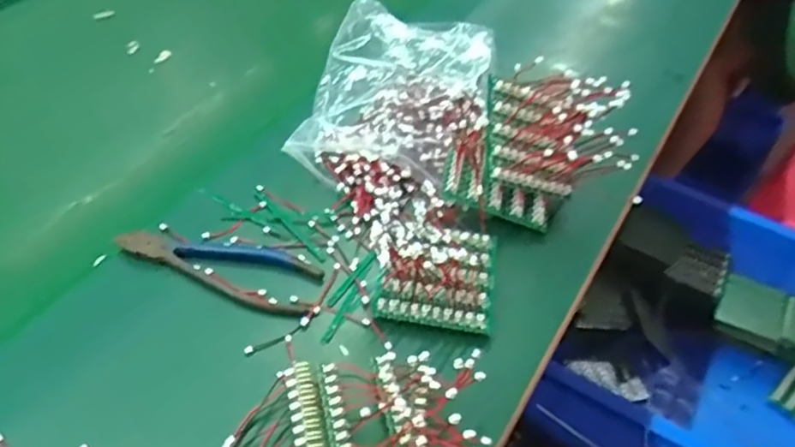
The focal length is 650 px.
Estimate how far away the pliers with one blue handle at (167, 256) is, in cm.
45.9
